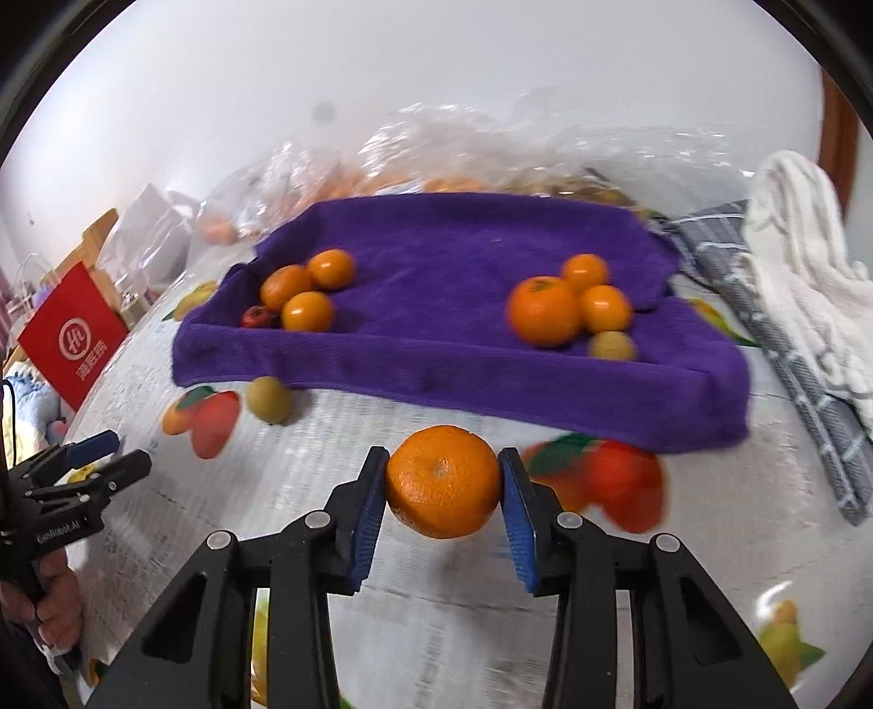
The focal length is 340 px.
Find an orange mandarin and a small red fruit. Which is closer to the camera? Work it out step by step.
Orange mandarin: pixel (442, 482), depth ≈ 9.7 cm
Small red fruit: pixel (257, 316), depth ≈ 21.3 cm
Comparison: 9.7 < 21.3
Answer: orange mandarin
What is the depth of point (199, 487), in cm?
15.1
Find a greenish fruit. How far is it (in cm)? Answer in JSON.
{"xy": [613, 346], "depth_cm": 16.4}
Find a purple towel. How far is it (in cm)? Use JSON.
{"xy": [453, 262], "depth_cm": 26.0}
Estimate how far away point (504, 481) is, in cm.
10.2
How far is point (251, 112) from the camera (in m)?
0.341
